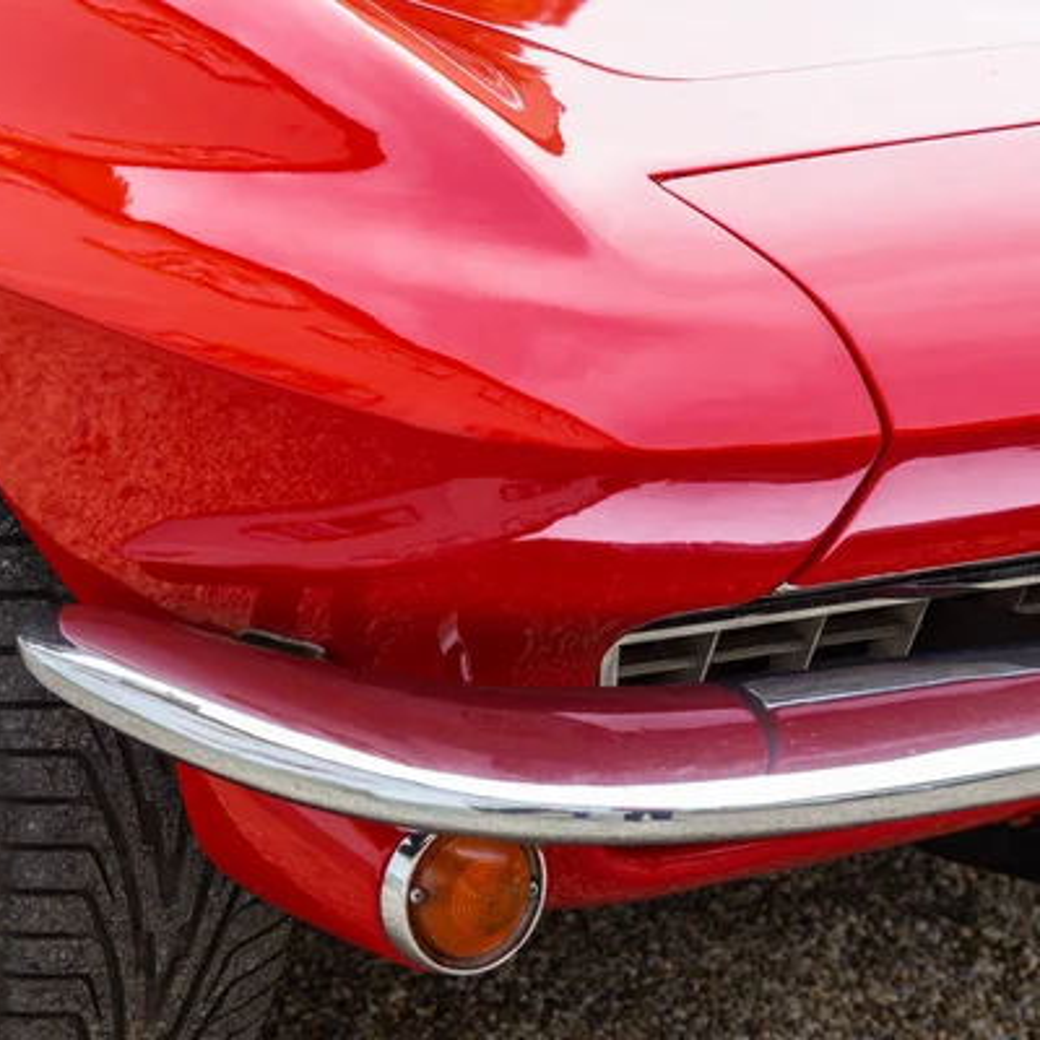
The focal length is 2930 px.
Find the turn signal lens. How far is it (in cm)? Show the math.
Position in the image: (471, 900)
Endpoints: (430, 955), (516, 846)
Size in pixels = √((516 - 430)² + (955 - 846)²) = 139 px
Physical size ≈ 7.6 cm
Distance = focal length × physical size / size in pixels = 2930 × 7.6 / 139 = 160.2 cm
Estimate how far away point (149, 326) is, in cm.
154.1
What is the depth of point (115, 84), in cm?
158.7
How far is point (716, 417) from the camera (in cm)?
147.4
